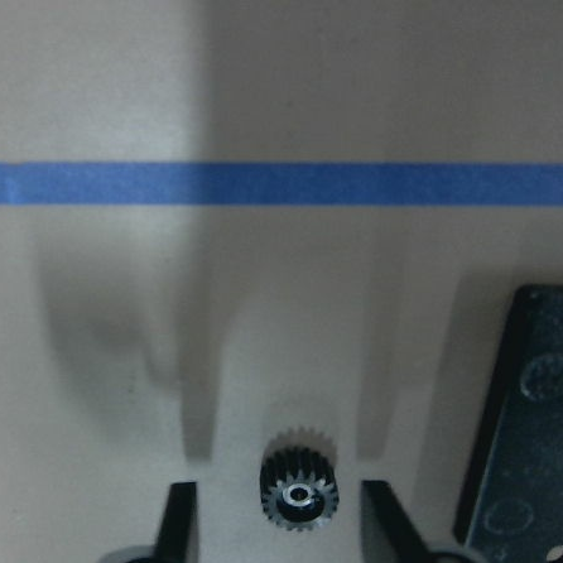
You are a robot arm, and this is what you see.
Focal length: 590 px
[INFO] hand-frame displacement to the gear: Right by 0.2 inches; up by 0.3 inches; forward by 0.1 inches.
